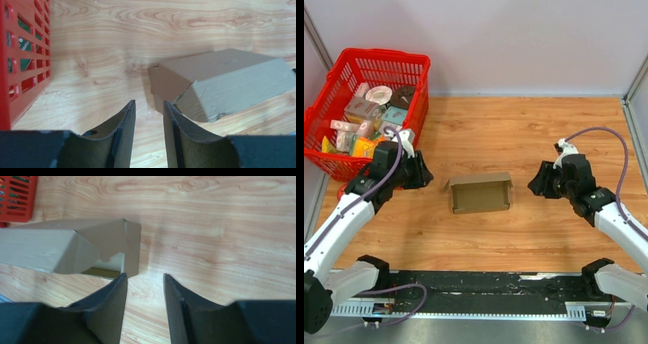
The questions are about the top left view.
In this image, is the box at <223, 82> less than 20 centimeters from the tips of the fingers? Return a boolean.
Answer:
true
